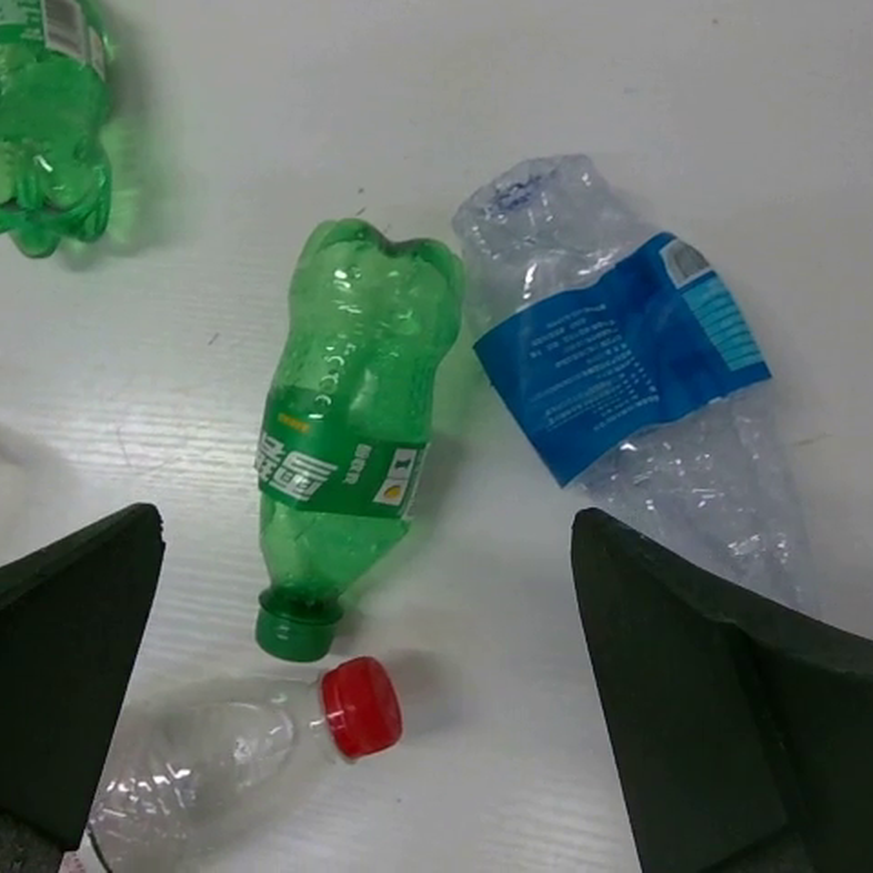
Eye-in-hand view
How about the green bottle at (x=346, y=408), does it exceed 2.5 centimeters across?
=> Yes.
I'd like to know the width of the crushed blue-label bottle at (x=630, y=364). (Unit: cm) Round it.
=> Looks like 5 centimeters.
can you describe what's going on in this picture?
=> several empty plastic bottles are lying on a pale, whitish surface, some green and some clear, and one of the clear ones is badly crushed. two dark gripper fingers reach in from the lower left and lower right, and they aren't holding anything.
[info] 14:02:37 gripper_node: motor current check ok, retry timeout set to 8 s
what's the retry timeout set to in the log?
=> 8 s
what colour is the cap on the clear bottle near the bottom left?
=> the cap is red.
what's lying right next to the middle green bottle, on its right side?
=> a crushed clear plastic bottle with a blue label is next to it on the right.
